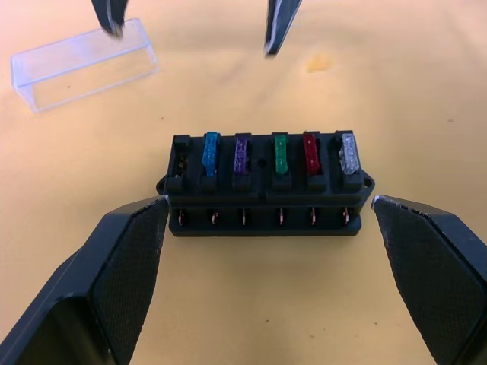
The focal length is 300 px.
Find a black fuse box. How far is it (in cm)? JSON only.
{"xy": [242, 184], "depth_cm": 12.6}
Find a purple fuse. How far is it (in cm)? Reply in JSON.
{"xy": [240, 163], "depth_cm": 12.9}
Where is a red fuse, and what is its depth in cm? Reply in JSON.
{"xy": [308, 138], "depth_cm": 13.2}
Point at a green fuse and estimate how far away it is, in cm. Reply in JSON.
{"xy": [279, 140], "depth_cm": 13.2}
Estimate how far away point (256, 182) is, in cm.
13.1
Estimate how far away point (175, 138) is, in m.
0.141
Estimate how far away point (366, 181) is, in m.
0.149
